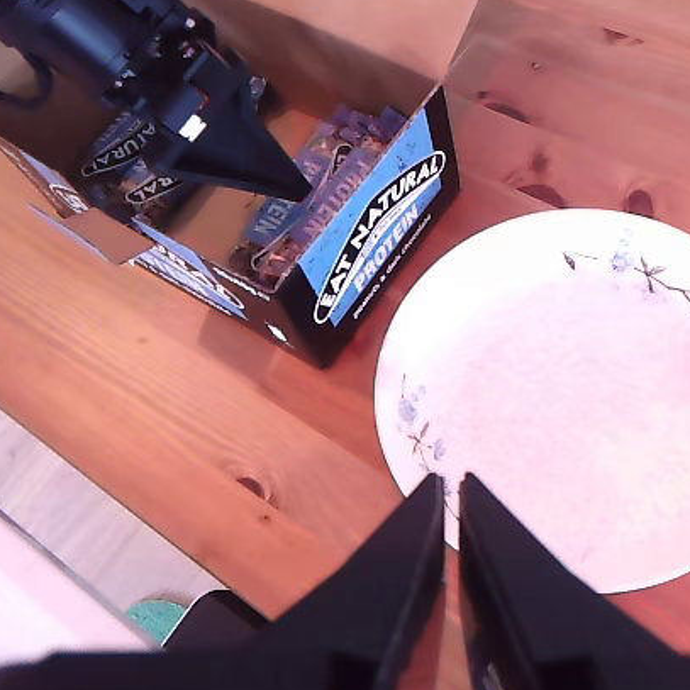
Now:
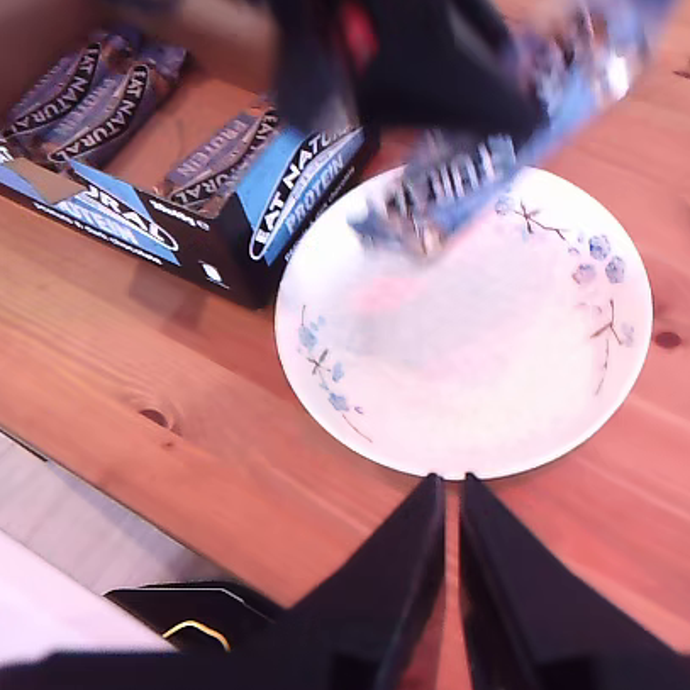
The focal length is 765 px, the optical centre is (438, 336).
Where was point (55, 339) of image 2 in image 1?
[154, 398]
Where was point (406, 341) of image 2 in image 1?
[512, 415]
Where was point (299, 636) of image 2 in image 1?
on the gripper
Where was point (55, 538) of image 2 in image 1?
hidden
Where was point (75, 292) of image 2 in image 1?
[174, 346]
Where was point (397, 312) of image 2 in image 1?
[503, 381]
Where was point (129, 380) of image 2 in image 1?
[226, 445]
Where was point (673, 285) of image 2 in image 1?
out of view
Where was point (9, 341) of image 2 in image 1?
[110, 398]
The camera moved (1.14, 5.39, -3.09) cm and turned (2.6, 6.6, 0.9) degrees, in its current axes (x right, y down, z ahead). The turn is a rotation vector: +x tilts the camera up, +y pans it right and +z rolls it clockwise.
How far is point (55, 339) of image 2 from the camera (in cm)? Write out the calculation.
Same point in image 1: (154, 398)
Lens distortion: small
With the camera's turn undone = (154, 398) rotated by (-2.6, -6.6, -0.9) degrees = (48, 443)
Parallax in y = 443 − 339 = 104 px
Pixels from centre = 443 − 336 = 107 px
Depth = (focal length × move down − pixels from centre × move ahead) / parallax = (765 × 5.39 − 107 × (-3.09)) / 104 = (4123.35 − (-330.63)) / 104 = 4453.98 / 104 = 42.8 cm
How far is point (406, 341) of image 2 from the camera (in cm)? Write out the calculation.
Same point in image 1: (512, 415)
Lens distortion: small
With the camera's turn undone = (512, 415) rotated by (-2.6, -6.6, -0.9) degrees = (425, 449)
Parallax in y = 449 − 341 = 108 px
Pixels from centre = 449 − 336 = 113 px
Depth = (focal length × move down − pixels from centre × move ahead) / parallax = (765 × 5.39 − 113 × (-3.09)) / 108 = (4123.35 − (-349.17)) / 108 = 4472.52 / 108 = 41.4 cm
